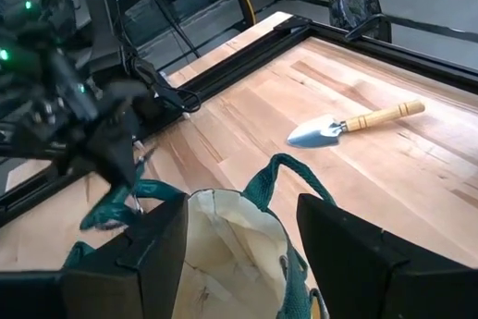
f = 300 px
What about the wooden handle near (x=411, y=107), within 6.8 in of the jaw tips? Return a boolean.
false
